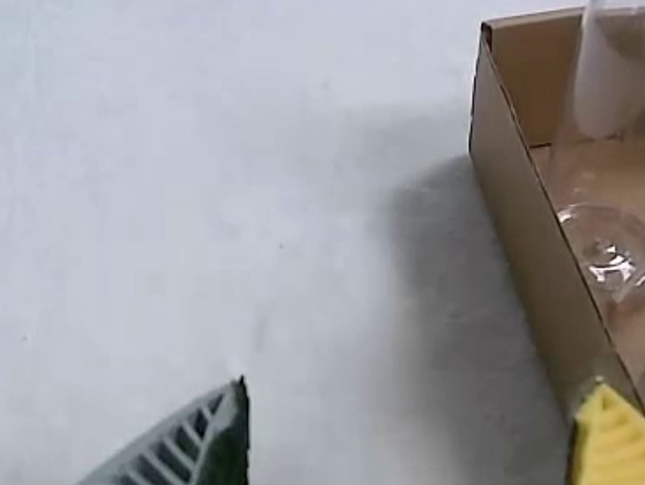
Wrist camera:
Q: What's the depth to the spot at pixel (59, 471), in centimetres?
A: The spot at pixel (59, 471) sits about 23.5 cm away.
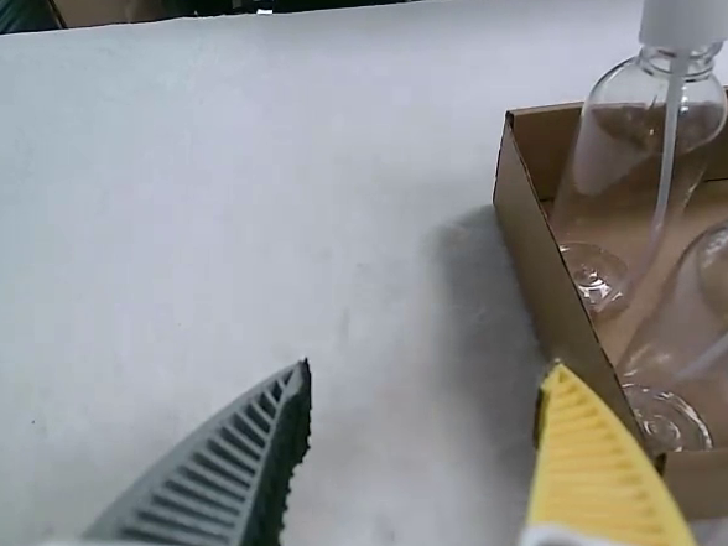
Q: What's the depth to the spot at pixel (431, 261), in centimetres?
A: The spot at pixel (431, 261) sits about 28.1 cm away.
